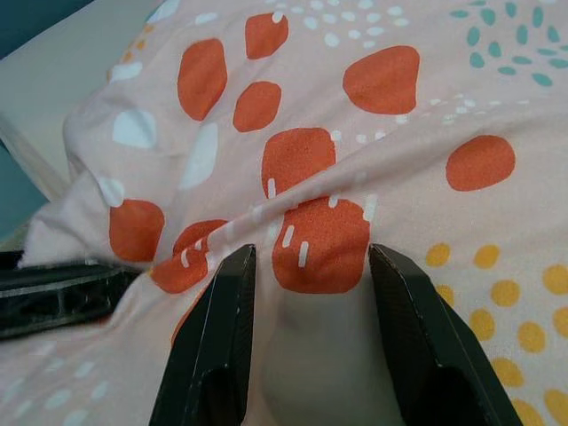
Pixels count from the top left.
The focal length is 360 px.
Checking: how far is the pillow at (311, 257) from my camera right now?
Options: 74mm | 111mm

111mm

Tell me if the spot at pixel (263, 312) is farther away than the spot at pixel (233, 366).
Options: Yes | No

Yes

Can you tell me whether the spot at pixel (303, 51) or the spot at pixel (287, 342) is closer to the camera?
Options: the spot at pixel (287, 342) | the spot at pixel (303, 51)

the spot at pixel (287, 342)

